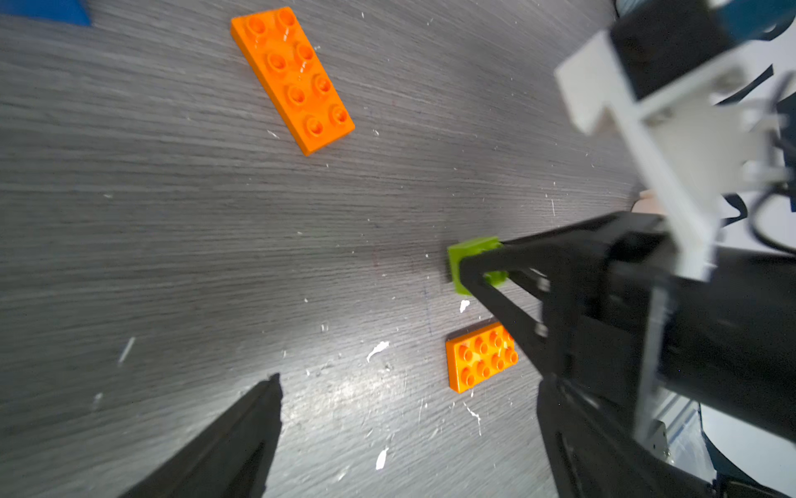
The orange brick at x=480, y=356, when compared with the long orange plate at x=293, y=78 in the photo, sits on the right.
the orange brick at x=480, y=356 is the destination; in depth from the camera, the long orange plate at x=293, y=78 goes farther
Vertical direction in the photo, the orange brick at x=480, y=356 to the long orange plate at x=293, y=78: up.
